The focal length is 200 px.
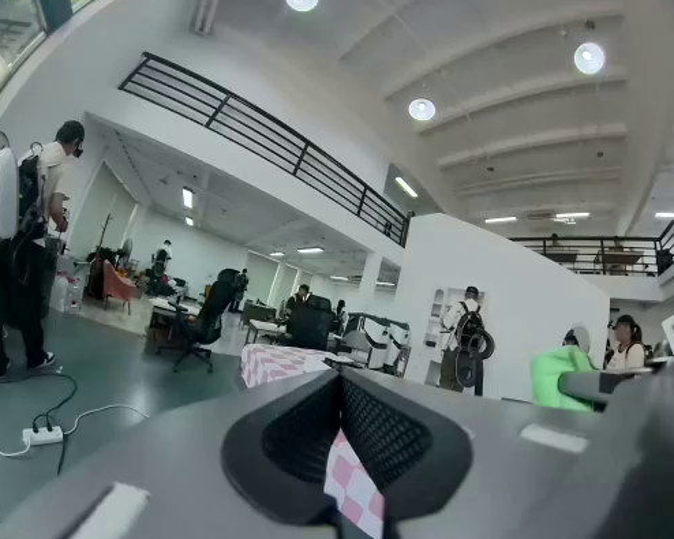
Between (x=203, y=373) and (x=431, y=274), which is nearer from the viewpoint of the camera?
(x=203, y=373)

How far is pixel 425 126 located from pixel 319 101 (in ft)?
10.423

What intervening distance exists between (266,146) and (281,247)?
147.22 inches

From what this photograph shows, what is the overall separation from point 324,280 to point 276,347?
6.372 metres

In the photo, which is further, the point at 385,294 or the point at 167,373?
the point at 385,294

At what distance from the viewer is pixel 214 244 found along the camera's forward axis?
6432 mm

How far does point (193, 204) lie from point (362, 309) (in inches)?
168.98

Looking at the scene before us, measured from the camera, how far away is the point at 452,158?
5.431 metres

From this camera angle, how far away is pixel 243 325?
5457 millimetres

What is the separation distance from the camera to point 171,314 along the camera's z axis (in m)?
1.892

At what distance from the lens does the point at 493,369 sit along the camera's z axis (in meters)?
2.608

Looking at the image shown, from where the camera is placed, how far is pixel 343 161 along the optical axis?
158.11 inches

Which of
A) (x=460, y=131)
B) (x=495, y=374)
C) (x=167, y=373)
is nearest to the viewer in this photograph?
(x=167, y=373)

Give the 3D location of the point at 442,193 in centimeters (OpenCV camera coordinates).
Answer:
(352.3, -256.8, 618.3)

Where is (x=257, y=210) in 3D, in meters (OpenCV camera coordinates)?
(-1.706, -1.258, 4.159)

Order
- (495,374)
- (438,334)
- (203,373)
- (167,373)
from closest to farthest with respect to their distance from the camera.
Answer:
(167,373)
(203,373)
(495,374)
(438,334)

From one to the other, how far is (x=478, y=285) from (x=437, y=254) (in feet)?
3.622

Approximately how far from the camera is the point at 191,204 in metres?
3.788

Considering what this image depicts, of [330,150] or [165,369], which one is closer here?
[165,369]

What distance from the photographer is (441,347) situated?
332.2 centimetres

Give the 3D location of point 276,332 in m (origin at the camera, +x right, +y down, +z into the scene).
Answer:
(-0.890, 0.919, 2.874)

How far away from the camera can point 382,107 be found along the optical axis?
4376 millimetres

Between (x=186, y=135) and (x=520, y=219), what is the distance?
9.495 meters
